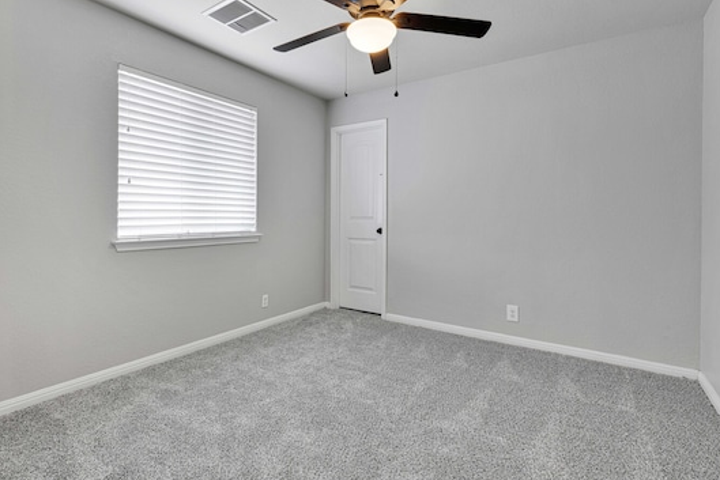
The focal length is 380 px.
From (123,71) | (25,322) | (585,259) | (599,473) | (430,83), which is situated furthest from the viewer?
(430,83)

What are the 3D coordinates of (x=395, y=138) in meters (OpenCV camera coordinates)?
(0.36, -1.07, 3.97)

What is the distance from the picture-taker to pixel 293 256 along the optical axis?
13.4ft

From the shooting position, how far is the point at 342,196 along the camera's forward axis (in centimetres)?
446

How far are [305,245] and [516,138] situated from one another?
7.74 ft

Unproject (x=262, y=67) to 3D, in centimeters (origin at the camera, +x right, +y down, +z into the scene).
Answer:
(-90, -159, 341)

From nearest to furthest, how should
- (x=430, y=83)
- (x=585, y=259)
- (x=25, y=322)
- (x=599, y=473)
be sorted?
(x=599, y=473) < (x=25, y=322) < (x=585, y=259) < (x=430, y=83)

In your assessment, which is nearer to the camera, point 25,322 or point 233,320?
point 25,322

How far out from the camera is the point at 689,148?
2.67m

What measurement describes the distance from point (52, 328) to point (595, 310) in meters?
3.75

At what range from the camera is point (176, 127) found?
287cm

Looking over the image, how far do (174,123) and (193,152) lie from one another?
268 mm

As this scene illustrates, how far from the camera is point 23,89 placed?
2.05m

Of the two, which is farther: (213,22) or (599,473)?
(213,22)

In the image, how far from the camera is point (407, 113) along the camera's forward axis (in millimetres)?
3875

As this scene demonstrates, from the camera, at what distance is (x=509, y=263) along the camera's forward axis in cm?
342

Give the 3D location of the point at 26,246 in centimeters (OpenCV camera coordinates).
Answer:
(-190, 4, 211)

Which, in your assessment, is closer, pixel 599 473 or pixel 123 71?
pixel 599 473

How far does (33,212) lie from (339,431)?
6.94 ft

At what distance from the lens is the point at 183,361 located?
2883 mm

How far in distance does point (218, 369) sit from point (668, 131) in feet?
11.8

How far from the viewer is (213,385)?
2488 mm

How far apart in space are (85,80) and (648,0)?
11.6 ft
